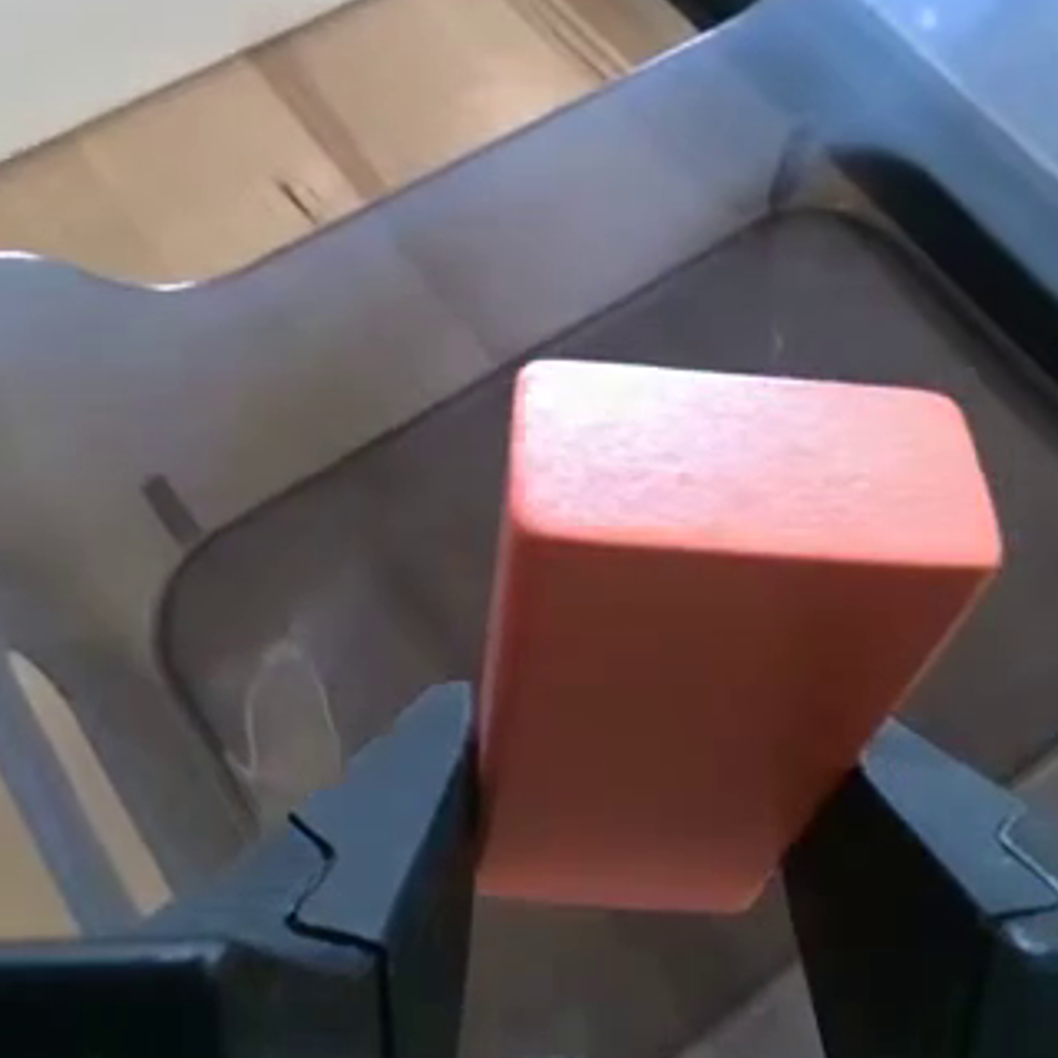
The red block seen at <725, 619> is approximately 3.1 centimetres in width.
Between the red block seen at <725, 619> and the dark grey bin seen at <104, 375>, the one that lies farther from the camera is the dark grey bin.
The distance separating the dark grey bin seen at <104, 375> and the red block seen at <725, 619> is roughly 11.4 centimetres.
